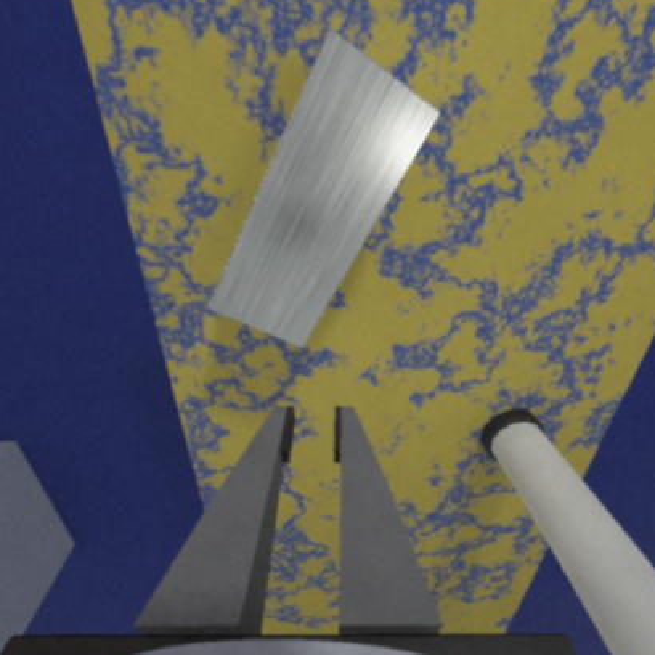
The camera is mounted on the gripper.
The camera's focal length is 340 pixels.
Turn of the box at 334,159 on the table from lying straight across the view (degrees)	61
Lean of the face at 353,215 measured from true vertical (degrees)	90
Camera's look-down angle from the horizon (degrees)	62
